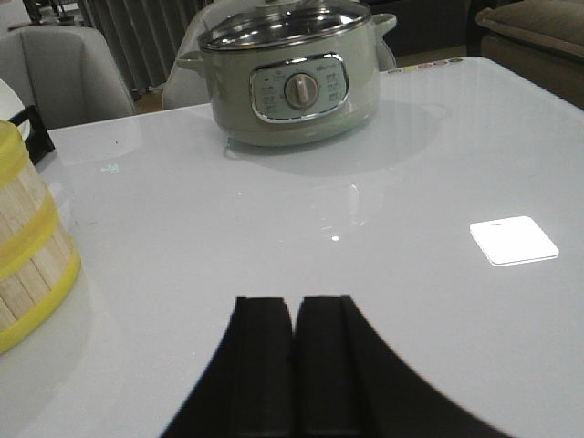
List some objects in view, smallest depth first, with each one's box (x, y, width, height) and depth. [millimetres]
black plastic object: [162, 297, 132, 141]; 82 mm
black plastic object: [297, 296, 210, 142]; 86 mm
white square card: [470, 216, 89, 50]; 383 mm
yellow wooden barrel container: [0, 121, 80, 232]; 392 mm
green electric cooking pot: [177, 0, 219, 146]; 539 mm
black plastic object: [9, 106, 46, 58]; 743 mm
gray upholstered chair: [162, 0, 234, 110]; 934 mm
gray upholstered chair: [0, 26, 136, 103]; 964 mm
brown cushion: [476, 0, 108, 58]; 1270 mm
brown sofa: [476, 0, 108, 109]; 1283 mm

